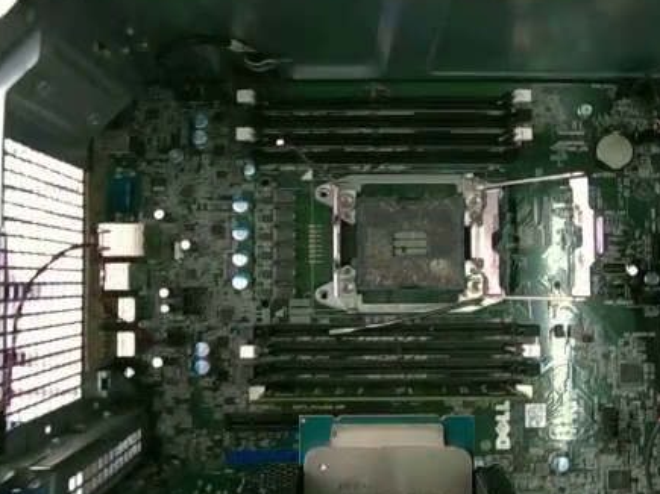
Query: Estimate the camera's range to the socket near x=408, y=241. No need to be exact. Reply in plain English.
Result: It's roughly 13 inches from the lens.
